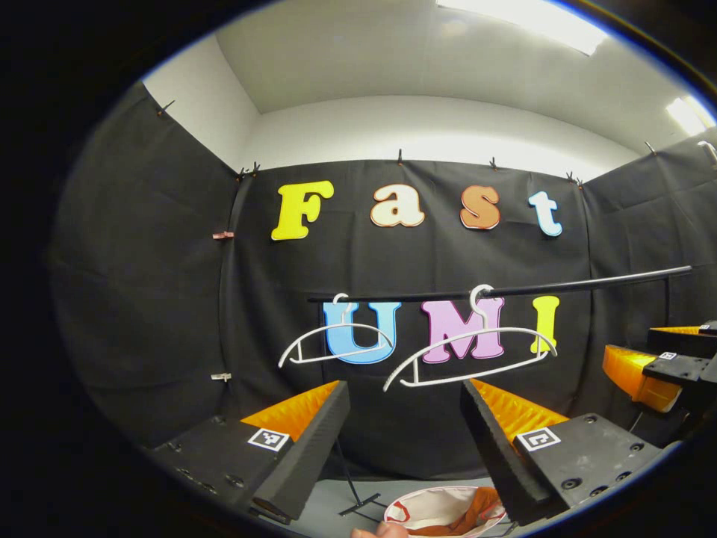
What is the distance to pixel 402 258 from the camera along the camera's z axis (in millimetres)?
966

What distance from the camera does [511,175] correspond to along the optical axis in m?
0.965

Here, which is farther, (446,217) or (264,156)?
(264,156)

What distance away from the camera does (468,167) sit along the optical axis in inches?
40.04

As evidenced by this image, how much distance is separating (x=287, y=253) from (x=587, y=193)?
1.665 metres

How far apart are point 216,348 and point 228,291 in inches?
11.88

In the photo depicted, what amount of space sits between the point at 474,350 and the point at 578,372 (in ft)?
2.194

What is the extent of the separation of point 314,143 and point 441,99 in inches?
43.62

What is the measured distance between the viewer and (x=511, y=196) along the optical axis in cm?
93.6

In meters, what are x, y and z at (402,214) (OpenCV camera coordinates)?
(0.188, -0.270, 1.004)

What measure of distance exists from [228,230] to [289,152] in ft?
2.711

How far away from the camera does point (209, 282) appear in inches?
36.10

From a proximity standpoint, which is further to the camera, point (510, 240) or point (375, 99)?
point (375, 99)

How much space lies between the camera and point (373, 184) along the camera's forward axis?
3.449ft

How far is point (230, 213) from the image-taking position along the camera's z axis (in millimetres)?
1075

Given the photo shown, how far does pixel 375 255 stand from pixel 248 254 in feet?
1.962

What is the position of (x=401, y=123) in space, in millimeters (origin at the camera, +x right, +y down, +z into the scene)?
(243, -1162, 1370)

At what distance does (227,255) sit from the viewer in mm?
1023

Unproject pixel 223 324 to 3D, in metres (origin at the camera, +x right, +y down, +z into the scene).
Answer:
(-0.632, 0.277, 0.945)

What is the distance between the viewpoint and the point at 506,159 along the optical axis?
1155 millimetres
